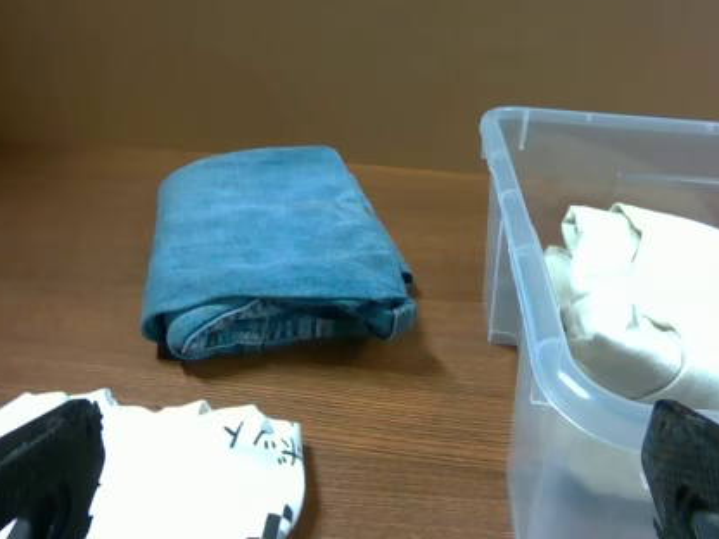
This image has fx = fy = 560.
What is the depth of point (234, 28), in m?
0.566
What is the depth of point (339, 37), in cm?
55.9
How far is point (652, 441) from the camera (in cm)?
9.3
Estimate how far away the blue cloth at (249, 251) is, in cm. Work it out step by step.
Physical size ≈ 16.4 cm
Opposite edges: (150, 262), (387, 236)
Size in the image = √((387 − 150)² + (262 − 236)²) = 238 px
Distance from the camera = focal length × physical size / size in the image = 560 × 16.4 / 238 = 38.6 cm
